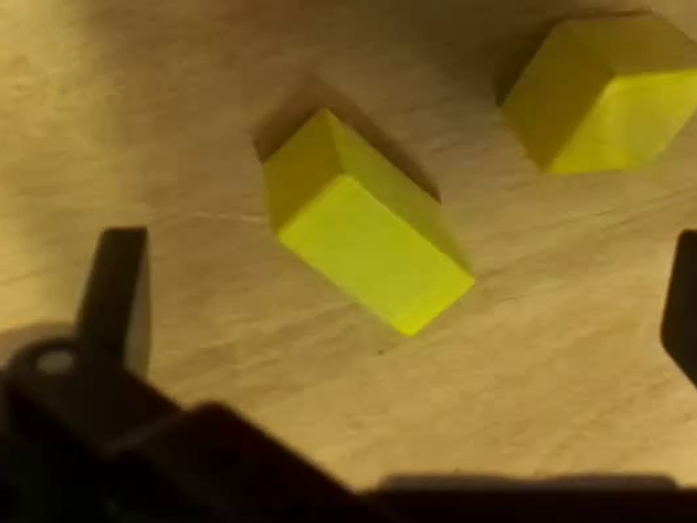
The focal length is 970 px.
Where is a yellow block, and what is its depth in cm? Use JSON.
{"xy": [355, 216], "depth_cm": 17.1}
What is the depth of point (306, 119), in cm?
19.3
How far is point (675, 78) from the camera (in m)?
0.163
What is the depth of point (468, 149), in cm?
19.9
